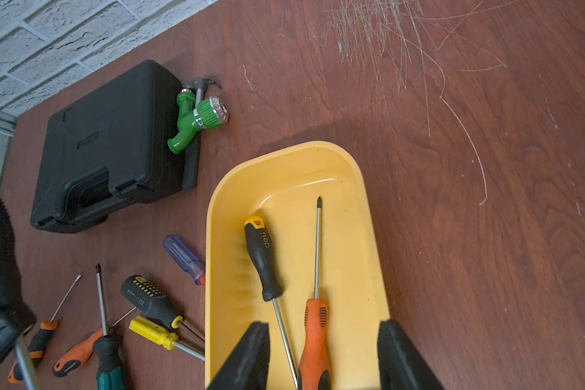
Prompt: How close are the fingertips to the yellow-capped screwdriver at (144, 327), distance-wise?
Response: 13.5 in

Prompt: Compute the distance between the fingertips and the orange rubber-grip screwdriver at (315, 383).
Response: 7.5 in

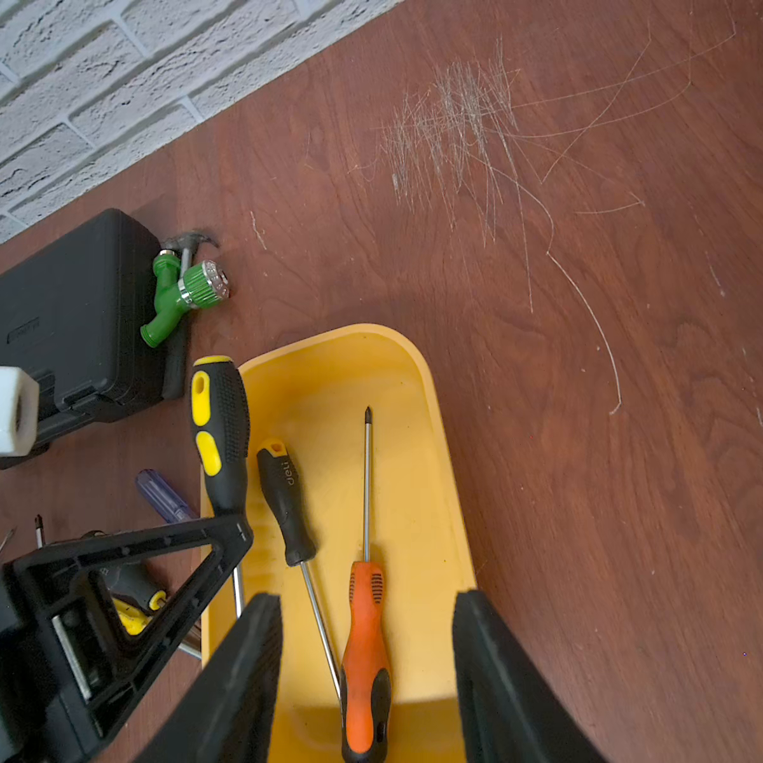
Prompt: How close are the fingertips to the orange rubber-grip screwdriver at (367, 666), distance-wise?
Response: 7.9 in

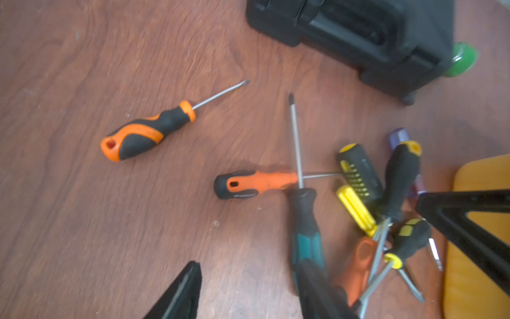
Prompt: How close are the fingertips to the moulded black tool case at (392, 38), distance-wise?
Response: 10.1 in

